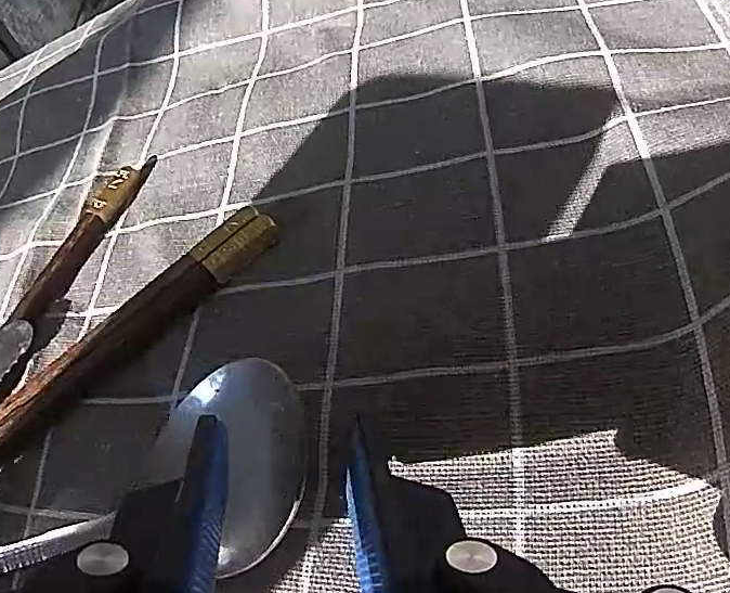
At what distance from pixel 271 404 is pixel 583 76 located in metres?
0.131

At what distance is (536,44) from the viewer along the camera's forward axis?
196mm

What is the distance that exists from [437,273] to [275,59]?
0.421 ft

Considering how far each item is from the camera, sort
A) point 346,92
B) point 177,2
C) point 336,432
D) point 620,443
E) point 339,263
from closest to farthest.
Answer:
1. point 620,443
2. point 336,432
3. point 339,263
4. point 346,92
5. point 177,2

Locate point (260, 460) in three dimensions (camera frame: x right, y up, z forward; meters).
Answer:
(-0.018, -0.030, 0.117)

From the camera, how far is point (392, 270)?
0.164 m

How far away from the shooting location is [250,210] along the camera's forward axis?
185mm

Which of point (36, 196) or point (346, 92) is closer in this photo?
point (346, 92)

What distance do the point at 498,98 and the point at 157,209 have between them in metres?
0.114

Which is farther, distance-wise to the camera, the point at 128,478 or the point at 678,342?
the point at 128,478

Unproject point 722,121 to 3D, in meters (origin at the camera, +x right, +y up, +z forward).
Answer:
(0.095, 0.043, 0.151)

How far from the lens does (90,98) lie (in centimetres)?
26.7

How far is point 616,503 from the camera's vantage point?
0.113 meters

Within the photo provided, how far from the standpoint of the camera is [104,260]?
204 mm

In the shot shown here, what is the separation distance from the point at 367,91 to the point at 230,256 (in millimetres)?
75

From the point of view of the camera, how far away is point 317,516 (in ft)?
0.432

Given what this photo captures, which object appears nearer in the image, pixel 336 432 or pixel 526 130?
pixel 336 432

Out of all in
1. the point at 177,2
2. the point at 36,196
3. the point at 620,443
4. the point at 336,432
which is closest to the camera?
the point at 620,443

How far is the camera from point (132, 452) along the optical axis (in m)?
0.156

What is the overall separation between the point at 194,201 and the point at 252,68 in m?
0.068

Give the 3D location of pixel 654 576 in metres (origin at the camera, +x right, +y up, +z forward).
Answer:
(0.052, -0.049, 0.103)

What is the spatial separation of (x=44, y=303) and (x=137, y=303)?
4.7 cm

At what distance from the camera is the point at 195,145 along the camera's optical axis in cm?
22.2
